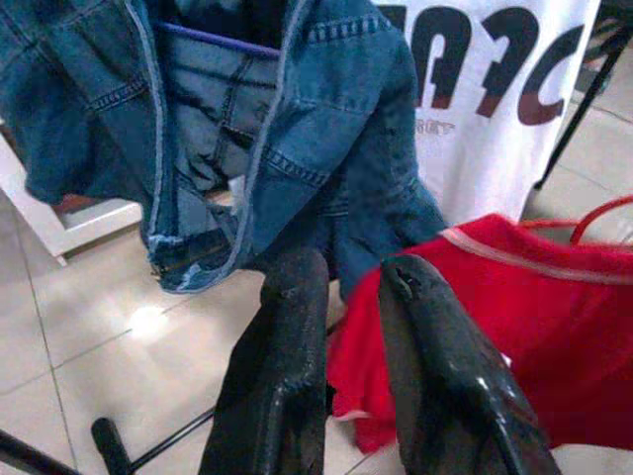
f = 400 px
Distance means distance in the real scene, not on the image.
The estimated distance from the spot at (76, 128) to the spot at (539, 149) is 500 millimetres.
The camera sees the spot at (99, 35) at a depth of 300 millimetres.
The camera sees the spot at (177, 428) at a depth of 797 millimetres.
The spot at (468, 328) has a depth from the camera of 67 millimetres.
